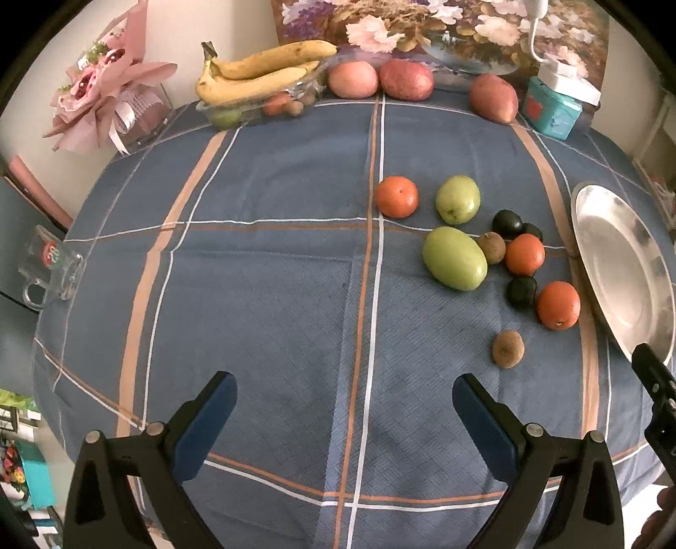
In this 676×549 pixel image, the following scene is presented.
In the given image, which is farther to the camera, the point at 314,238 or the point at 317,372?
the point at 314,238

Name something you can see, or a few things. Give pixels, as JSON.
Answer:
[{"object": "glass mug", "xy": [53, 266]}]

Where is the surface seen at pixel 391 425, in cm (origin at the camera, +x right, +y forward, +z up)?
(3.2, 15.5, -8.6)

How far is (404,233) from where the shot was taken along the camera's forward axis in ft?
0.676

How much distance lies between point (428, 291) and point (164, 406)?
239 mm

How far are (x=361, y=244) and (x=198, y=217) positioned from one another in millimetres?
178

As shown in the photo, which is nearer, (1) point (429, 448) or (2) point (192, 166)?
(1) point (429, 448)

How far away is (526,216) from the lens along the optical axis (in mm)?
202

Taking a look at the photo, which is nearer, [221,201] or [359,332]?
[359,332]

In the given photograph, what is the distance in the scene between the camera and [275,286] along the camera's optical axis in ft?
0.656

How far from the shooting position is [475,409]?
82 millimetres

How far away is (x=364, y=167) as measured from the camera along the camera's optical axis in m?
0.238

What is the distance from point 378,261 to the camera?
0.652 ft

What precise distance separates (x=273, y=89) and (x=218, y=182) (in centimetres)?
14.6

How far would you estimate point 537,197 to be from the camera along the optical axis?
0.682 feet

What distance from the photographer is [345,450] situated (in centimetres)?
15.1

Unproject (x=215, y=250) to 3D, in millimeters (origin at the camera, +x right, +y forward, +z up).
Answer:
(-119, 220, 43)

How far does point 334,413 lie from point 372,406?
0.084 feet
